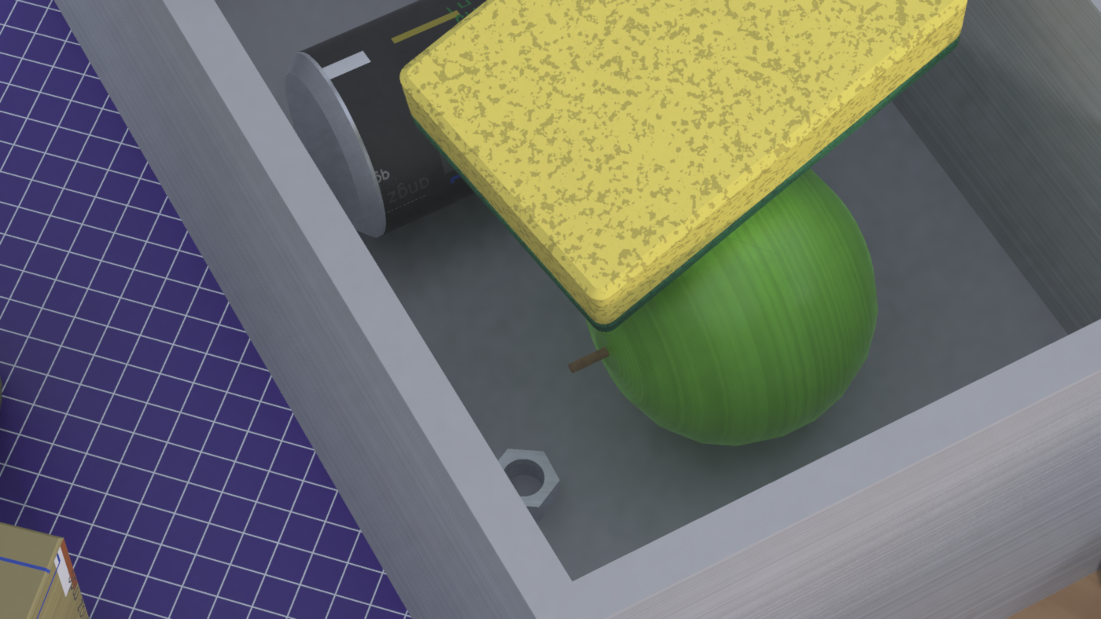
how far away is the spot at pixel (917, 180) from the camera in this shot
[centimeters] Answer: Around 77.6 centimetres.
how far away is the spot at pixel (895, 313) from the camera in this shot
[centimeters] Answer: Around 75.3 centimetres.
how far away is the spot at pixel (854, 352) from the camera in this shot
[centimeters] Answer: Around 69.3 centimetres.
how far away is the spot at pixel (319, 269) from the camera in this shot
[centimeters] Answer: Around 62.7 centimetres.
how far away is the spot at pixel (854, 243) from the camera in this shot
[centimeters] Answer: Around 69.2 centimetres.
